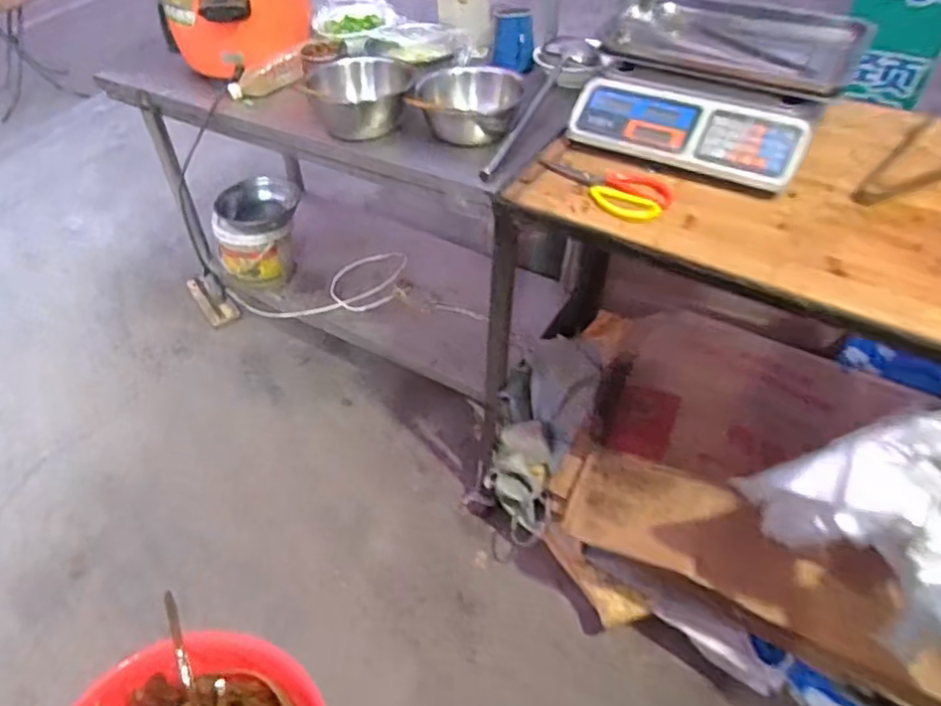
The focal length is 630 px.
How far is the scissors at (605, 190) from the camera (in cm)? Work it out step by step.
Opposite edges: (541, 165), (669, 186)
Real size parallel to the image plane ≈ 18.2 cm
Size in pixels = √((669 − 541)² + (186 − 165)²) = 130 px
Distance from the camera = focal length × real size ÷ size in pixels = 630 × 18.2 ÷ 130 = 88.2 cm
